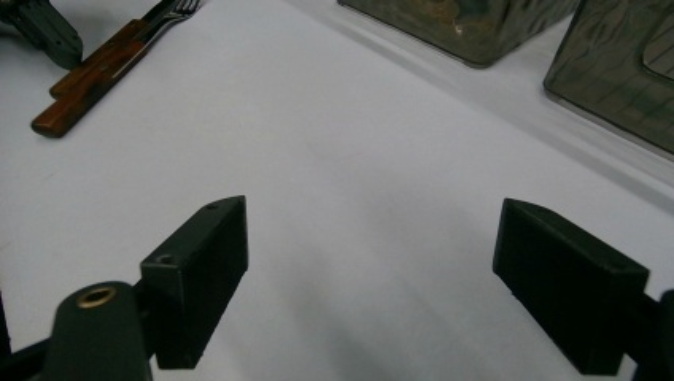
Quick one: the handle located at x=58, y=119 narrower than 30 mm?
yes
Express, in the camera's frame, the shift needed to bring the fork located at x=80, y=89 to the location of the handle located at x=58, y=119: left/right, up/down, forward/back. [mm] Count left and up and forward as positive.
+1, -23, -16
